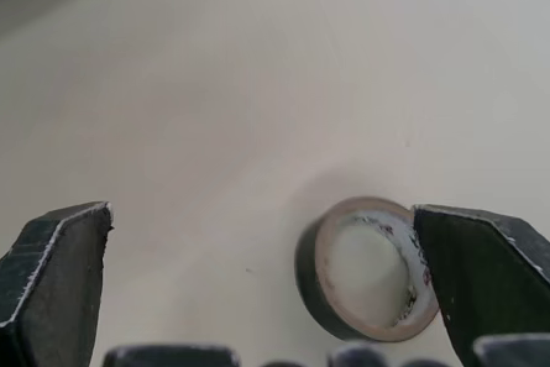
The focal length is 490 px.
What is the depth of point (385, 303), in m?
0.180
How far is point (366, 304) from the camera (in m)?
0.178
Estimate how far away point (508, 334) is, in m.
0.071
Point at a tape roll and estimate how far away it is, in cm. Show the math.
Location: (382, 215)
Endpoints: (340, 203), (382, 340)
Size in the image = sqrt((382 - 340)^2 + (340 - 203)^2) = 143 px
Actual size: about 5.0 cm
Depth = focal length * actual size / size in the image = 490 * 5.0 / 143 = 17.1 cm
